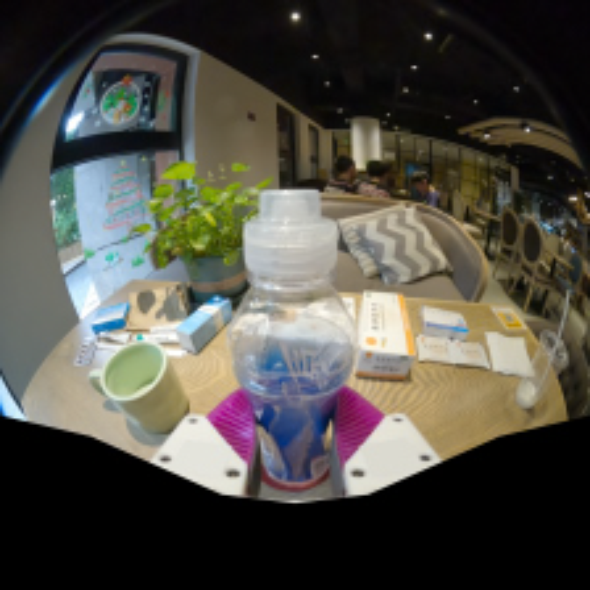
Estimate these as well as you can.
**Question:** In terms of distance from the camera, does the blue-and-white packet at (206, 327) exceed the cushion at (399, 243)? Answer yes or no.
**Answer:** No.

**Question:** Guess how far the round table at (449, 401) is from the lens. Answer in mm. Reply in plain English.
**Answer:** The range from the camera to the round table at (449, 401) is 239 millimetres.

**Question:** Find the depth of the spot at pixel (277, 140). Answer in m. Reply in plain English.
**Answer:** The spot at pixel (277, 140) lies at roughly 2.966 metres from the camera.

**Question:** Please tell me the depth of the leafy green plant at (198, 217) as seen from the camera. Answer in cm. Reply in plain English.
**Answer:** Along the camera's viewing axis, the leafy green plant at (198, 217) is 36.5 centimetres out.

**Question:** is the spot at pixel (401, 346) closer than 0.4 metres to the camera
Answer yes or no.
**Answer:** Yes.

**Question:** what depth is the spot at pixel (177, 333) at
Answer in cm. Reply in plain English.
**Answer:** From the viewpoint of this photo, the spot at pixel (177, 333) is 33.4 centimetres away.

